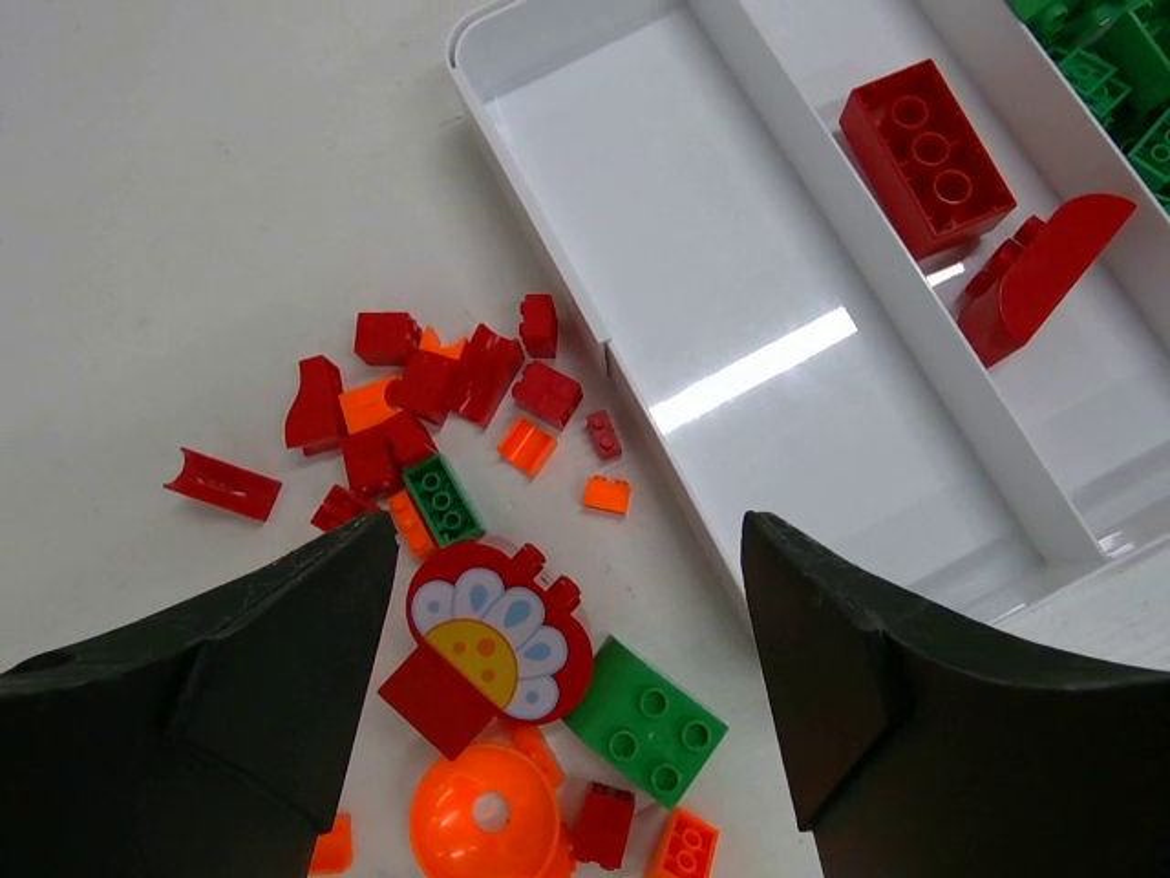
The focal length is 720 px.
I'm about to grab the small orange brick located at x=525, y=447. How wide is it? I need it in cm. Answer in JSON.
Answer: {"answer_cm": 1.8}
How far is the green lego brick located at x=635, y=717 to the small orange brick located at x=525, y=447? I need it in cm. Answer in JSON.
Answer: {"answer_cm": 10.0}
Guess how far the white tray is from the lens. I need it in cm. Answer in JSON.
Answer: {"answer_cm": 26.0}
